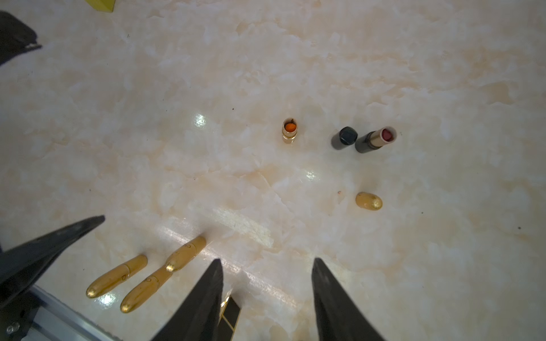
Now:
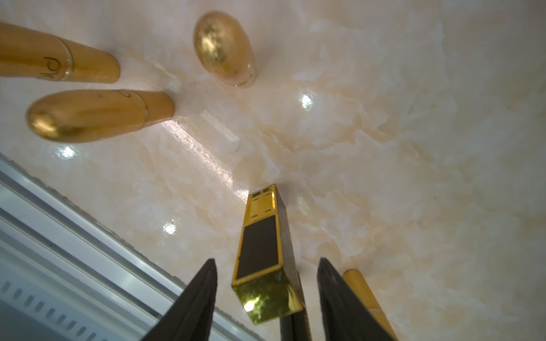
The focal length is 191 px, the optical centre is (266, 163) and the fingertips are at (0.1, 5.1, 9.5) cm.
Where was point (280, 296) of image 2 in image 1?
out of view
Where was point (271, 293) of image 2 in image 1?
out of view
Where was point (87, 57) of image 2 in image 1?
[134, 264]
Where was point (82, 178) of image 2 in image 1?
[131, 324]
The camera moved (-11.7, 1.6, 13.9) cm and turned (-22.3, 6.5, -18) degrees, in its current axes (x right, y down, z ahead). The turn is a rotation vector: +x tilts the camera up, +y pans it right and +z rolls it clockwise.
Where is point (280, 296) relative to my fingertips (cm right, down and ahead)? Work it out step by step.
Match in image 1: out of view, so can't triangulate
Depth by eye ≈ 7.5 cm
Right of the camera ≈ 0.5 cm
Down from the camera ≈ 4.9 cm
From the fingertips = (right, down, depth) − fingertips = (0.5, 4.9, 7.5) − (0.1, 5.1, 9.5) = (0.4, -0.2, -2.0) cm
Would the fingertips close on that exact spot? maybe
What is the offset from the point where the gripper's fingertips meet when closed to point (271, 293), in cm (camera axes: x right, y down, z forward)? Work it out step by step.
Match in image 1: out of view, so can't triangulate
Depth by eye ≈ 7.5 cm
Right of the camera ≈ 0.2 cm
Down from the camera ≈ 4.8 cm
From the fingertips = (right, down, depth) − fingertips = (0.2, 4.8, 7.5) − (0.1, 5.1, 9.5) = (0.1, -0.3, -2.0) cm
Would the fingertips close on that exact spot? maybe
